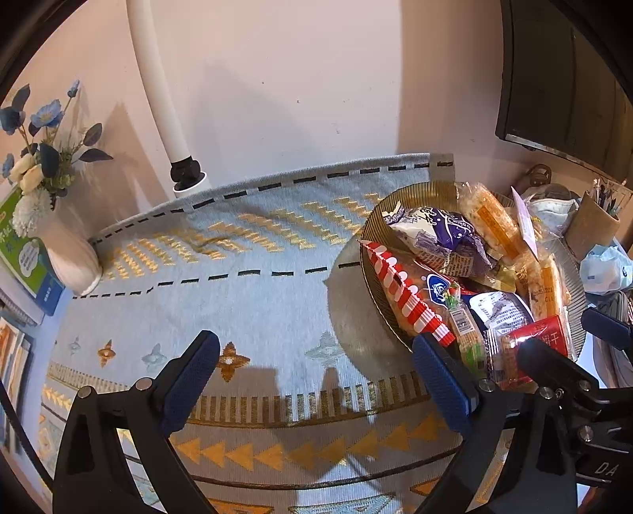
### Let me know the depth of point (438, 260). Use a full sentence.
Along the camera's viewing axis, point (438, 260) is 18 centimeters out.

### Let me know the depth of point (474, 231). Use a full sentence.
Along the camera's viewing axis, point (474, 231) is 18 centimeters out.

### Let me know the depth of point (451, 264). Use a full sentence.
Along the camera's viewing axis, point (451, 264) is 18 centimeters out.

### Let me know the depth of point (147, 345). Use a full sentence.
Along the camera's viewing axis, point (147, 345) is 23 centimeters out.

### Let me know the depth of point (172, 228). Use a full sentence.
Along the camera's viewing axis, point (172, 228) is 29 centimeters out.

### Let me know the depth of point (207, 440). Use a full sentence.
Along the camera's viewing axis, point (207, 440) is 17 centimeters out.

